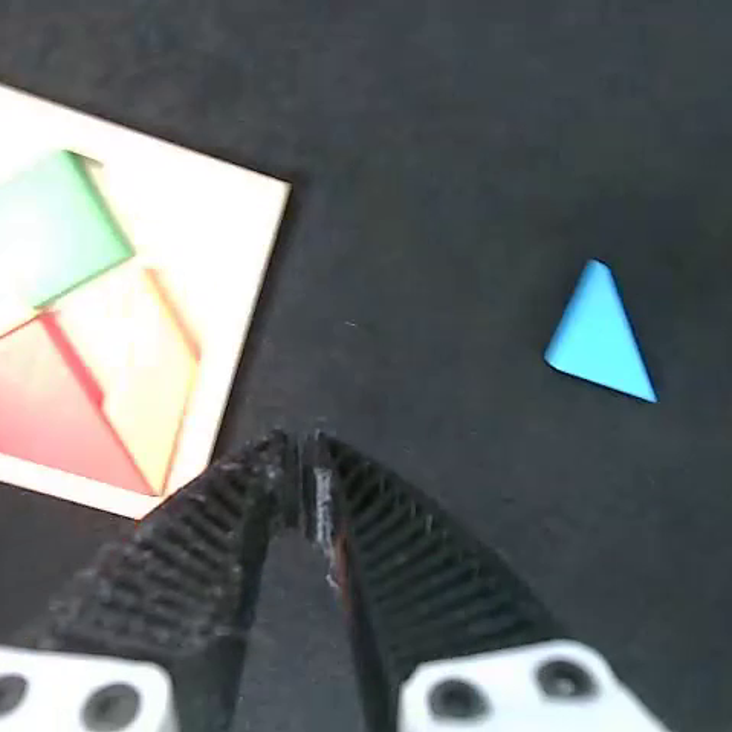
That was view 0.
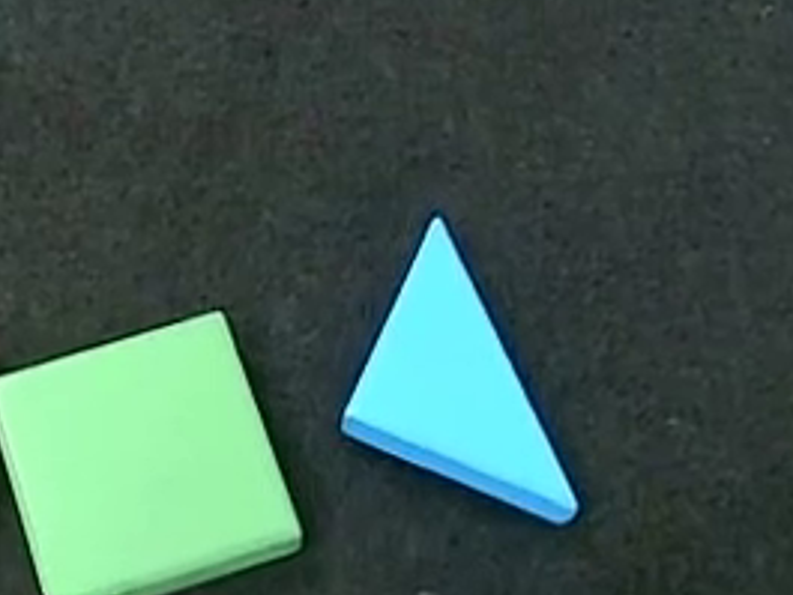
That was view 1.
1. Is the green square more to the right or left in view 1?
Left
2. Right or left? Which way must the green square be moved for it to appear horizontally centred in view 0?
Right
